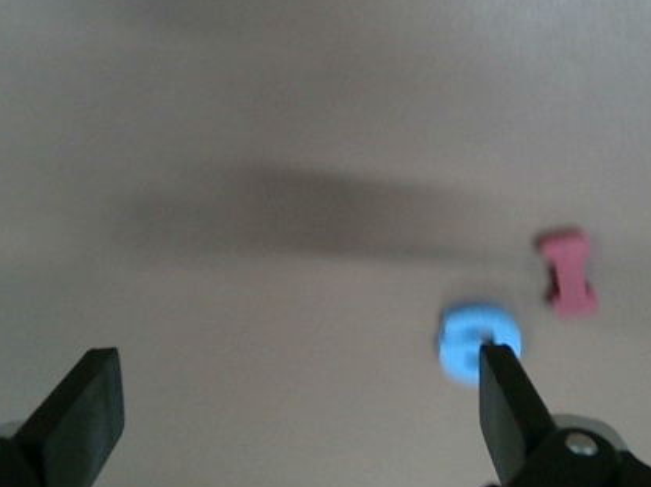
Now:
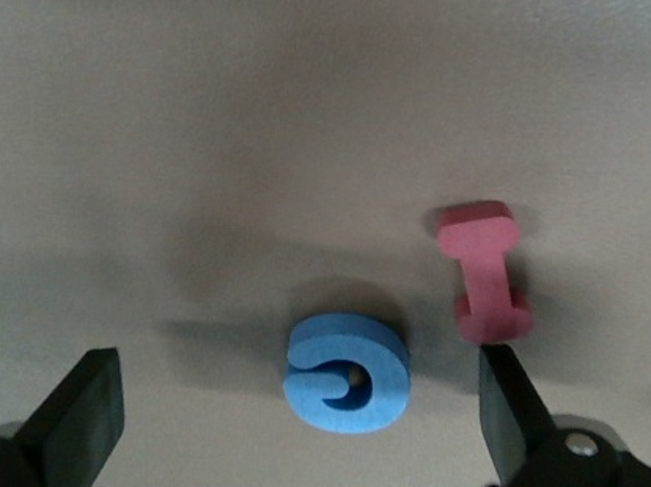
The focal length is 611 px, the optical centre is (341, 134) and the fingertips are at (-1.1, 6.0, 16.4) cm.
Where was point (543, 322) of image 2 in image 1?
[604, 305]
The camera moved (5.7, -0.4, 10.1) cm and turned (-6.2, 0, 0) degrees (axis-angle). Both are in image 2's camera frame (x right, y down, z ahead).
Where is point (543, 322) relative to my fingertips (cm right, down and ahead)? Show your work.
Match in image 1: (604, 305)
Lens distortion: small
Without the rotation = (604, 305) rotated by (6.2, 0, 0) degrees = (598, 236)
Shift in y = 236 - 322 = -86 px
Pixels from centre = 236 - 134 = 102 px
Depth = (focal length * move down - pixels from centre * move ahead) / shift = (611 * (-0.4) - 102 * 10.1) / (-86) = (-244.4 - 1030.2) / (-86) = -1274.6 / (-86) = 14.8 cm
Right of the camera = (x - centre x) * depth / focal length = (543 - 341) * 14.8 / 611 = 4.9 cm
Down from the camera = (y - centre y) * depth / focal length = (322 - 134) * 14.8 / 611 = 4.6 cm
From the fingertips = (right, down, depth) - fingertips = (4.9, 4.6, 14.8) - (-1.1, 6.0, 16.4) = (6.0, -1.4, -1.6) cm
Between the fingers? no
